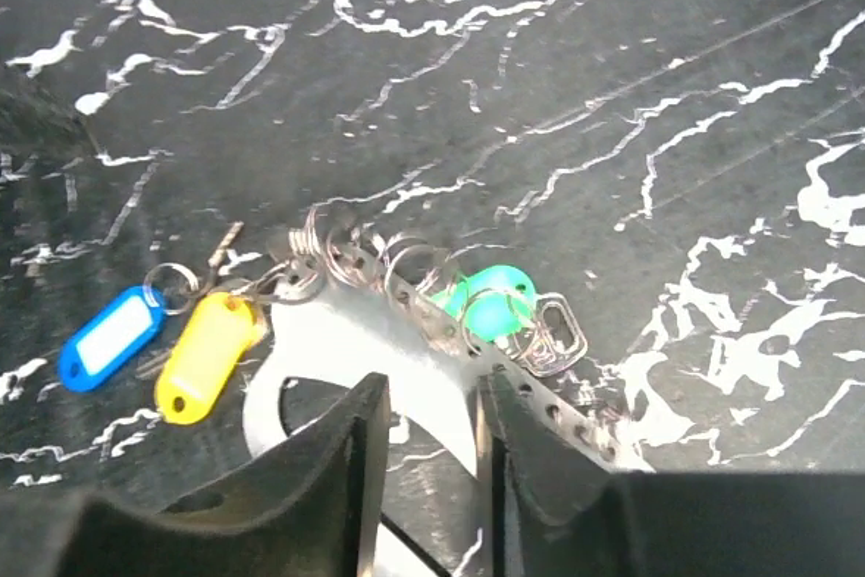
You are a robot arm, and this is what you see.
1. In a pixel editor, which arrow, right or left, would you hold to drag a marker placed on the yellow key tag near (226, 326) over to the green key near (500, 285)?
right
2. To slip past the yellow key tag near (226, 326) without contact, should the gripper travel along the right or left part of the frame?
right
